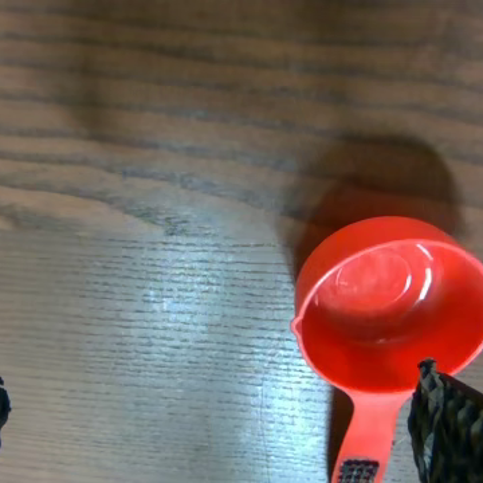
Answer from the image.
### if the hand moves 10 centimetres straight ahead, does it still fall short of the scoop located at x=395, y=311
No.

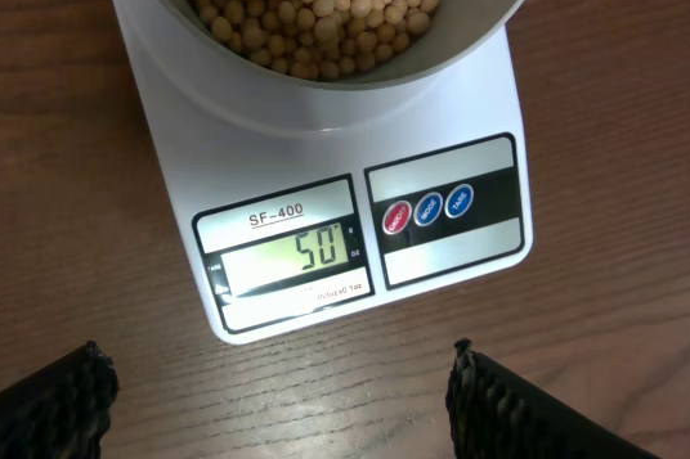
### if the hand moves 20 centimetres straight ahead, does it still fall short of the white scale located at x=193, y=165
No.

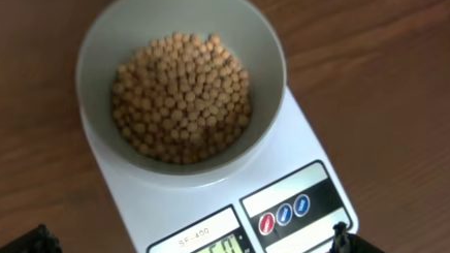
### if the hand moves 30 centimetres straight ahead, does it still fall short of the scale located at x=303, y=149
No.

